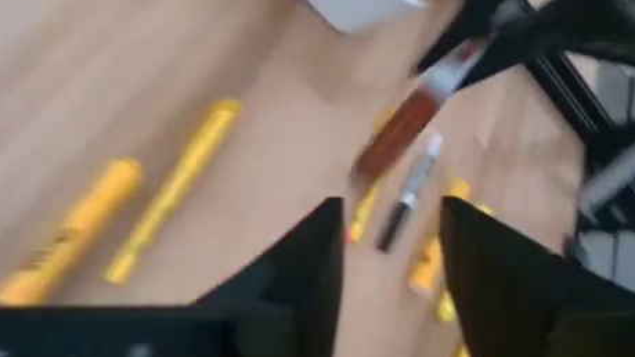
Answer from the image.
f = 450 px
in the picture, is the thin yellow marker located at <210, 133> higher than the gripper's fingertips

Yes.

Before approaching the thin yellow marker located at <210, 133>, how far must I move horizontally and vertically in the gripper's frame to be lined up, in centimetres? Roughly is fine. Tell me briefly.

Move the gripper 11 cm left and 4 cm down.

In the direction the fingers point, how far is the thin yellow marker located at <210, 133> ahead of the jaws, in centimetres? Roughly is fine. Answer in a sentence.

In the pointing direction, the distance still to close between the jaws and the thin yellow marker located at <210, 133> is 18 cm.

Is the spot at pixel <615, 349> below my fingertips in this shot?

Yes.

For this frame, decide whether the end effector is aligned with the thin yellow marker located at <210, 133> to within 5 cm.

no

